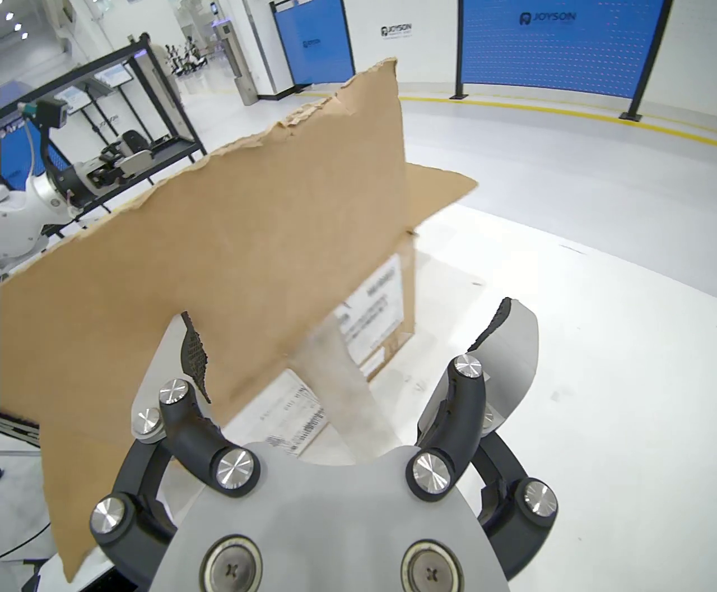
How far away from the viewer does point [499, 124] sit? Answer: ~2.0 m.
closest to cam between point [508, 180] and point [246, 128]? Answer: Point [508, 180].
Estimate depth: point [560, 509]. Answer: ~0.2 m.
